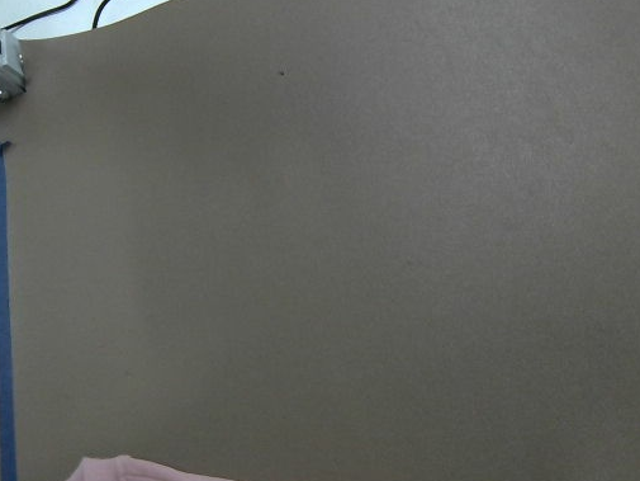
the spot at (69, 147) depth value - 0.345 m
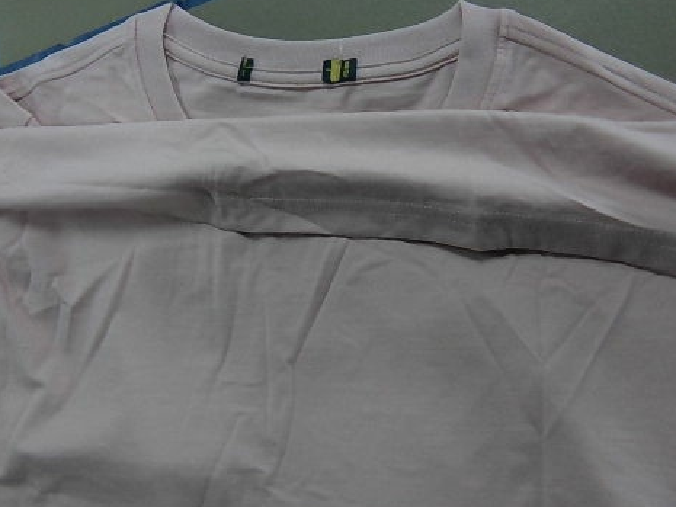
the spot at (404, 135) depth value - 0.311 m
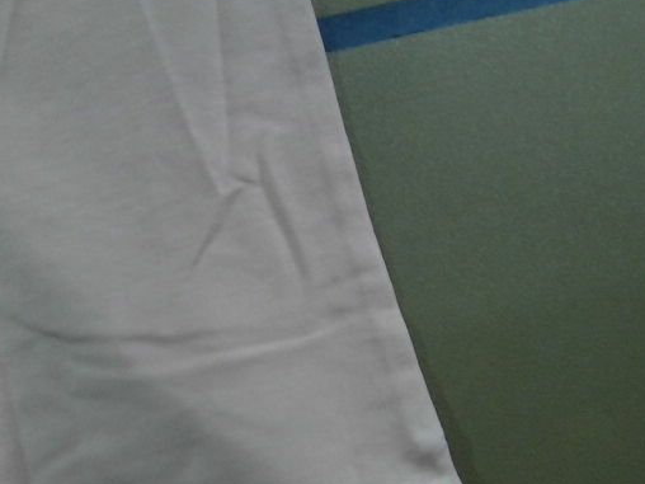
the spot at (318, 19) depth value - 0.161 m
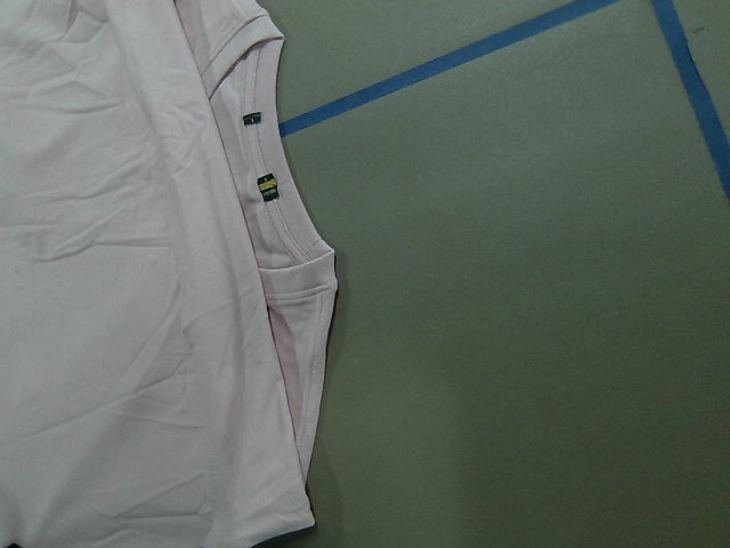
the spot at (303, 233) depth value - 0.338 m
